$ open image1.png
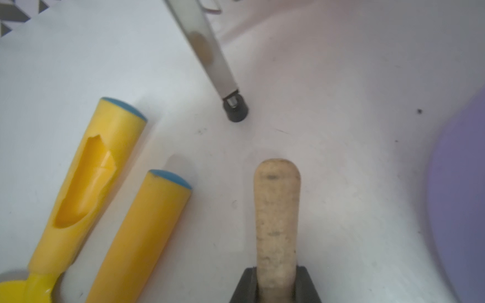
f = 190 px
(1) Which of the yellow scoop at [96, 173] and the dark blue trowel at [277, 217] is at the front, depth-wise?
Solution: The dark blue trowel.
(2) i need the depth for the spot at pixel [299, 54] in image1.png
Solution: 14.1 cm.
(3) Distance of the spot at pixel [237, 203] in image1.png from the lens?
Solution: 11.2 cm.
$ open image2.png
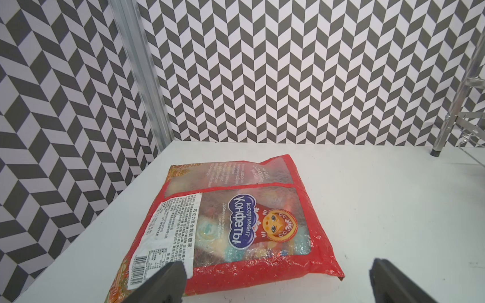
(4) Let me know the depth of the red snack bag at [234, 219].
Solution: 22.0 cm.
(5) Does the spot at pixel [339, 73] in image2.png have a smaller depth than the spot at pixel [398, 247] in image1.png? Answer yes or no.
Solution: No.
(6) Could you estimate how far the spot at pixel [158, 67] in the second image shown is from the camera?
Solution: 44.2 cm.
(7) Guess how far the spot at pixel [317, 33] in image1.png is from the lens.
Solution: 14.3 cm.
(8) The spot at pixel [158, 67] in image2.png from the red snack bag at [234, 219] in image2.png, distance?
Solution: 37.3 cm.
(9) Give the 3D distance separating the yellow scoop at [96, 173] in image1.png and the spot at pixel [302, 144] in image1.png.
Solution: 12.7 cm.
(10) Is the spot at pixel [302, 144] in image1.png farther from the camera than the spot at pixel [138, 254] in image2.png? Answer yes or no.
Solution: No.
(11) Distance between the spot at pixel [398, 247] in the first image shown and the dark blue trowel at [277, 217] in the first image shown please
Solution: 6.7 cm.
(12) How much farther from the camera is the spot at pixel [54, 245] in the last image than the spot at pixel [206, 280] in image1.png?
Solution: 19.0 cm.
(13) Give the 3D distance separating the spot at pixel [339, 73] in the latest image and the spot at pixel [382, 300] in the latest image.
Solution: 41.4 cm.
